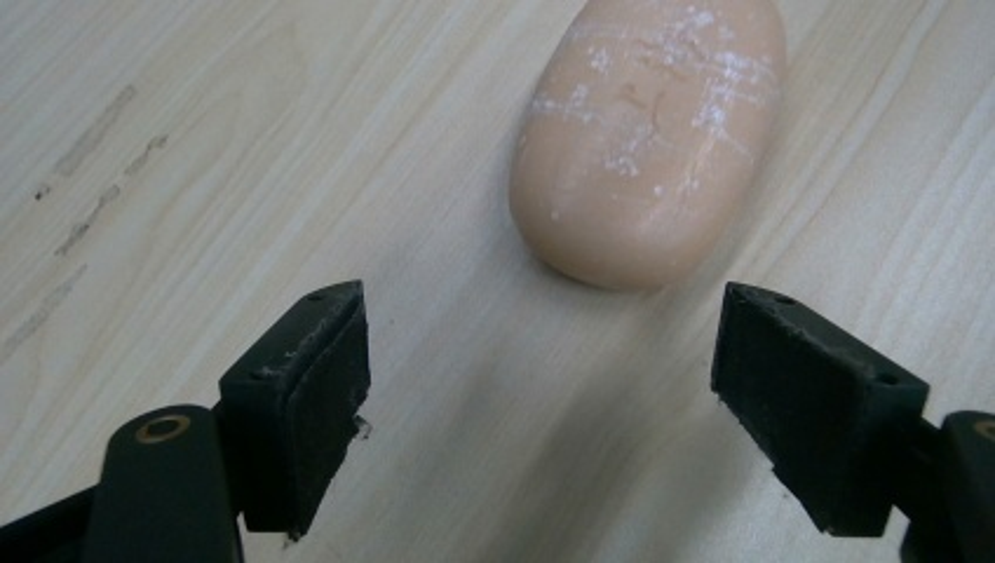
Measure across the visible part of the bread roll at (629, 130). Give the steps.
Real size ≈ 5.7 cm
Opposite edges: (529, 105), (758, 162)
Size in pixels = √((758 - 529)² + (162 - 105)²) = 236 px
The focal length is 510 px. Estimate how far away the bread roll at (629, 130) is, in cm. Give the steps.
Distance = focal length · real size / size in pixels = 510 · 5.7 / 236 = 12.3 cm
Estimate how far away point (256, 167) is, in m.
0.17
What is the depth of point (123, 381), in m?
0.15
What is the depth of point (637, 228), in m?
0.11
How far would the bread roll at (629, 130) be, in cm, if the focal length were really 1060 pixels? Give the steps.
Distance = focal length · real size / size in pixels = 1060 · 5.7 / 236 = 25.6 cm
